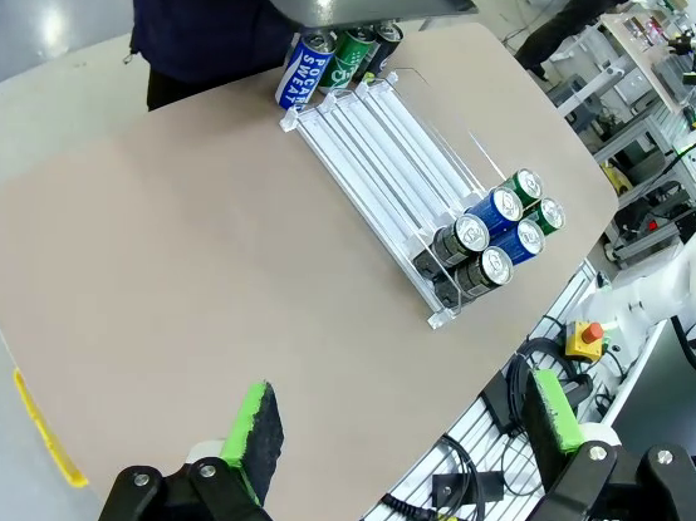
What's the depth to the spot at column 33, row 392 in cm? Leave out the unit.
=> 40.3
What's the depth to the spot at column 691, row 153 in cm? Leave out the unit.
=> 198.2
What's the depth to the spot at column 234, row 68 in cm? Leave out the unit.
=> 70.5
